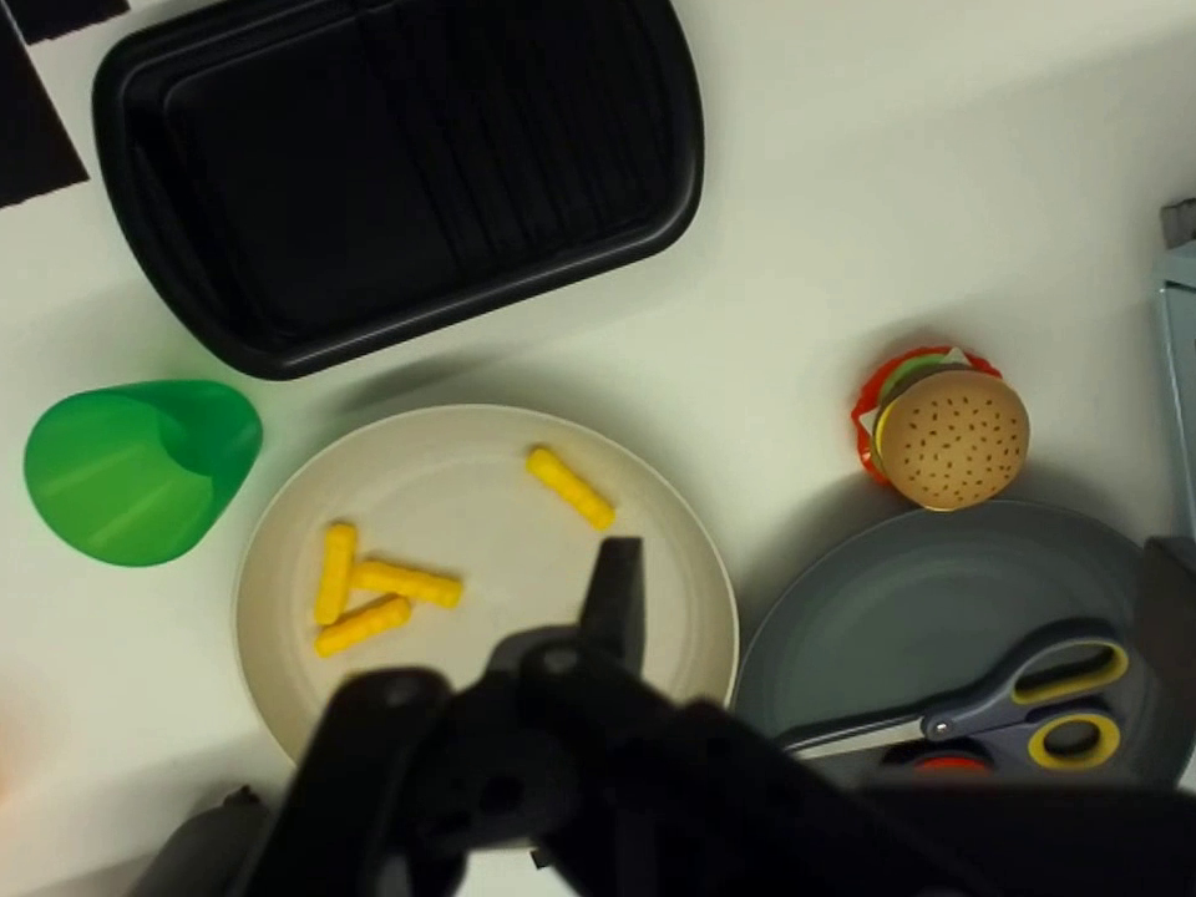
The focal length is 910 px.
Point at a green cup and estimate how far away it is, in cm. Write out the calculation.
Position in the image: (118, 480)
Opposite edges: (143, 381), (143, 567)
Apparent size = 567 - 381 = 186 px
Actual size ~ 8.2 cm
Depth = focal length * actual size / apparent size = 910 * 8.2 / 186 = 40.1 cm
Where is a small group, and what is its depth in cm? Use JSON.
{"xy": [406, 581], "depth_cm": 46.7}
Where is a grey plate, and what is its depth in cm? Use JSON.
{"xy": [891, 611], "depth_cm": 49.0}
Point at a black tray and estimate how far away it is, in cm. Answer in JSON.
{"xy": [406, 162], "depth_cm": 41.7}
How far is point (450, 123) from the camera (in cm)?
41.4
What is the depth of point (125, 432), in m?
0.434
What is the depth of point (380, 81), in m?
0.407
